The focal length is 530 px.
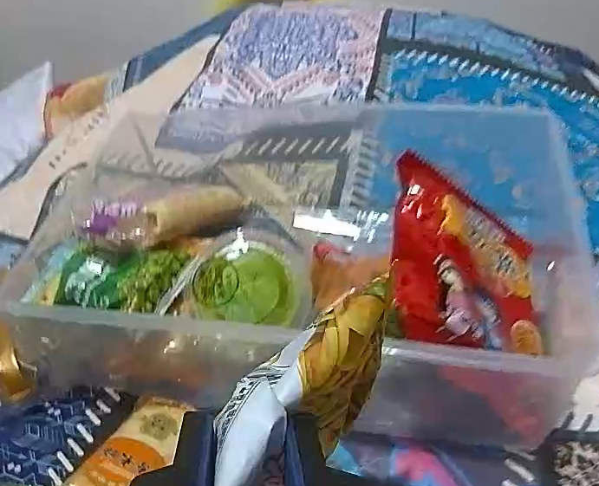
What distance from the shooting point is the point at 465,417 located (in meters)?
0.193

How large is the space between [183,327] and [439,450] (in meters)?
0.117

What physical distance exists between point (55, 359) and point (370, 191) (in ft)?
0.698

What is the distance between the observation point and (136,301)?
0.743ft

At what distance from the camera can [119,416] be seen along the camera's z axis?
24.1 centimetres

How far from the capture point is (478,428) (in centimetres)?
19.7

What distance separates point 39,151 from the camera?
518mm

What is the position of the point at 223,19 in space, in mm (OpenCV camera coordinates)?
(-84, -268, 596)

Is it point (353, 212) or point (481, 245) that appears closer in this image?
point (481, 245)

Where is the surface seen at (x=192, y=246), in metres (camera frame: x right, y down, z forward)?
(-0.054, 0.001, 0.268)

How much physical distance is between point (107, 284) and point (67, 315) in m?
0.030

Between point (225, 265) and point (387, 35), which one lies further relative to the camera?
point (387, 35)

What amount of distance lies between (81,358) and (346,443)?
0.128 meters

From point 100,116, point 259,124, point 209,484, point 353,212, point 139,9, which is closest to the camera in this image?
point 209,484

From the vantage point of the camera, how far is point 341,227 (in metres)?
0.323

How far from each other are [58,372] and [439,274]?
0.643 feet

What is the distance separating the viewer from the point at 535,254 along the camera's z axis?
0.920ft

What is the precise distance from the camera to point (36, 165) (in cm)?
46.8

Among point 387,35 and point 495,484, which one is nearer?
point 495,484

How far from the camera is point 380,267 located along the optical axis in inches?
10.02

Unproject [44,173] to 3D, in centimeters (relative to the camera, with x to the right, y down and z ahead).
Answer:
(-22.4, -6.6, 43.7)

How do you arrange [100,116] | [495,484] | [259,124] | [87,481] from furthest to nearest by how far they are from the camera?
1. [100,116]
2. [259,124]
3. [495,484]
4. [87,481]
